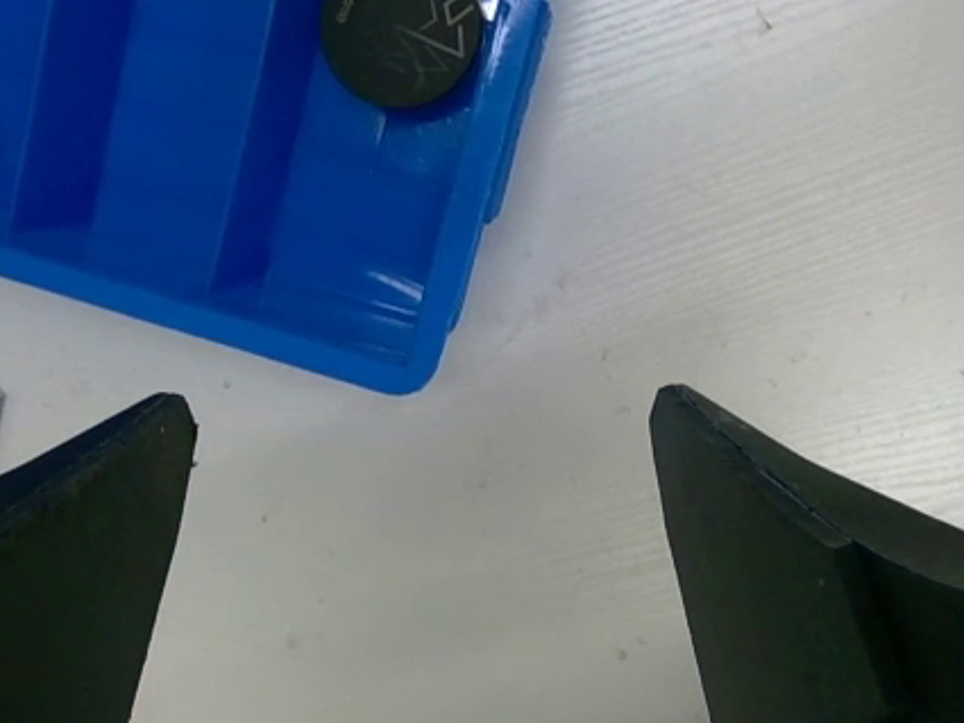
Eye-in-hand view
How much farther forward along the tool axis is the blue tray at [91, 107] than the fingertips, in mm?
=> About 214 millimetres.
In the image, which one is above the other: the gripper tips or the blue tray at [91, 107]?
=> The blue tray at [91, 107].
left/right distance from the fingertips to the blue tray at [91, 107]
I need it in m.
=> 0.14 metres left.
